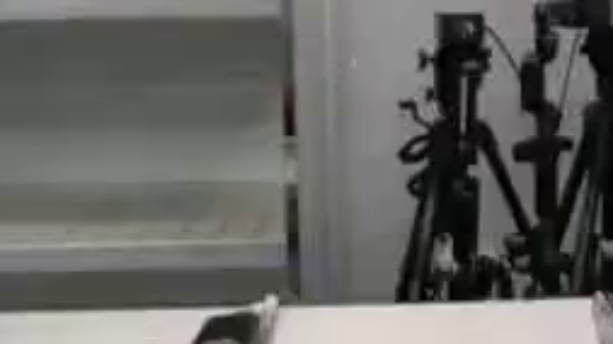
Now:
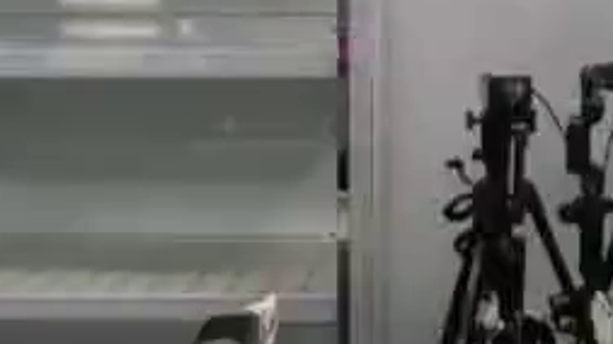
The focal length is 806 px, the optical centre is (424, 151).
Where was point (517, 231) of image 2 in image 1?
[471, 172]
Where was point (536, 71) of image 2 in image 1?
[488, 10]
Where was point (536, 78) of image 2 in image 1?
[488, 16]
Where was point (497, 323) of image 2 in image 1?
[453, 264]
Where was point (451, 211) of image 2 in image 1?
[406, 154]
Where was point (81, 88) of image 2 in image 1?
[18, 33]
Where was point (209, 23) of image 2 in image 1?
out of view
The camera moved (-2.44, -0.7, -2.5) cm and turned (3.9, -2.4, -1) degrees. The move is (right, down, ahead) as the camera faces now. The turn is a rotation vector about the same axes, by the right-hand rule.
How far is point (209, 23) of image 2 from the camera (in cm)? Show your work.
Match in image 1: out of view, so can't triangulate
Depth ≈ 159.3 cm
